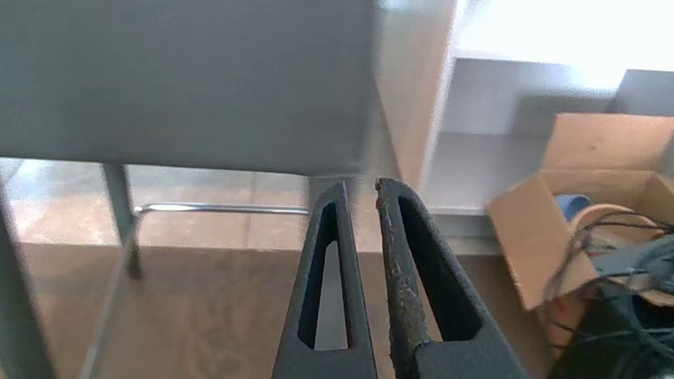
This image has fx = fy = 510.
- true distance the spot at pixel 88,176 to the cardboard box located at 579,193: 45.3 inches
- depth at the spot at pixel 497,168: 46.6 inches
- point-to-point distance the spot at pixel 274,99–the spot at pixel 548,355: 31.0 inches
